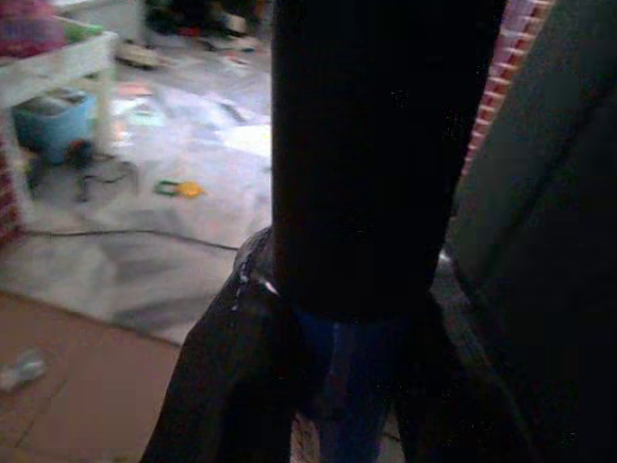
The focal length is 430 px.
Q1. How far into the scene is the blue handle located at (x=351, y=397), counting from the camera? Measure in m.
A1. About 0.075 m.

Q2. Identify whichever of the spot at (x=98, y=394) and the spot at (x=394, y=321) lies farther from the camera.
A2. The spot at (x=98, y=394).

Q3. Tell me the distance from the viewpoint to the spot at (x=557, y=153). Measure in m.
A3. About 0.583 m.

Q4. Tell me the distance from the viewpoint to the spot at (x=564, y=53). Measure in m.
A4. About 0.522 m.

Q5. is the spot at (x=23, y=46) more distant from the lens than the spot at (x=366, y=358)
Yes or no?
A5. Yes.

